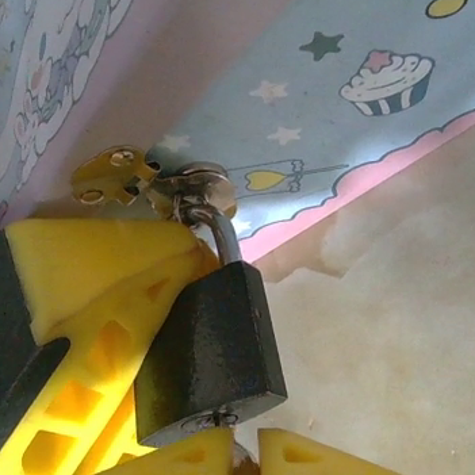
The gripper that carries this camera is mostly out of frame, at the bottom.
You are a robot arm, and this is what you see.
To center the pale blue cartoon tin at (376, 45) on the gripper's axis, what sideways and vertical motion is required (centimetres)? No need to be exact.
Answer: The in-plane displacement from the gripper axis to the pale blue cartoon tin at (376, 45) amounts to 2 centimetres right and 6 centimetres up.
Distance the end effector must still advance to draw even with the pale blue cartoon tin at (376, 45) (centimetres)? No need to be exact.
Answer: The pale blue cartoon tin at (376, 45) is 3 centimetres ahead.
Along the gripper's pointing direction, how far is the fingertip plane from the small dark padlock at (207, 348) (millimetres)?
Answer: Still 14 millimetres.
